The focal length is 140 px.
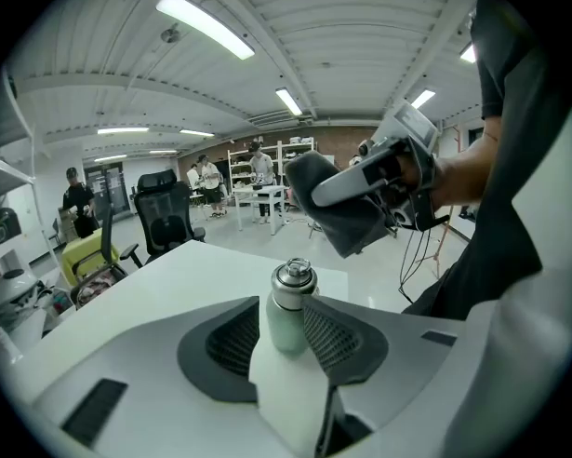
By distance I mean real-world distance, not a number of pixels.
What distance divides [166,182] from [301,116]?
156.64 inches

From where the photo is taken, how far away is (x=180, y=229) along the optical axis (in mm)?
1090

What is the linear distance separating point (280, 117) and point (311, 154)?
15.007 feet

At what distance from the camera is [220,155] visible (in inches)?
179.78

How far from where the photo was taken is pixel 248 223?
2917 mm

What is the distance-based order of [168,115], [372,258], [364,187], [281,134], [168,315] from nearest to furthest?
[364,187] < [168,315] < [372,258] < [168,115] < [281,134]

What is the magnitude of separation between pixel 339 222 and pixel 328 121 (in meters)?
4.539

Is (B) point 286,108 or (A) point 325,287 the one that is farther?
(B) point 286,108

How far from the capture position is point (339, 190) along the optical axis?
131 millimetres

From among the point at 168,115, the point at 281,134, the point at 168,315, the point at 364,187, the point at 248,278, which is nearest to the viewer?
the point at 364,187

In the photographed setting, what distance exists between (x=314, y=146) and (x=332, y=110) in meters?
1.176

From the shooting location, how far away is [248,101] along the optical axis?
2635mm

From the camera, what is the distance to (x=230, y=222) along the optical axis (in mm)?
3002

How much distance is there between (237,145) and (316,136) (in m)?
2.686

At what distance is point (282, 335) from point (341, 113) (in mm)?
4952

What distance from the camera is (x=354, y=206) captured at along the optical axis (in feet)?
0.475

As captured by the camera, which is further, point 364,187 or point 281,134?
point 281,134

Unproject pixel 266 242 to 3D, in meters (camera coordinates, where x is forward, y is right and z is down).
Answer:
(2.173, -0.304, 0.212)

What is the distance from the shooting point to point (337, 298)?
271mm

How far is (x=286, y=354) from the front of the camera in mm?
173

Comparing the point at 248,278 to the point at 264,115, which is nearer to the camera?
the point at 248,278

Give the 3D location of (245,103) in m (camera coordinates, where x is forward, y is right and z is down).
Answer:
(2.747, -1.001, -3.147)

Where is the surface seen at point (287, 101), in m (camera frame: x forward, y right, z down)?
(2.235, 0.058, -2.531)
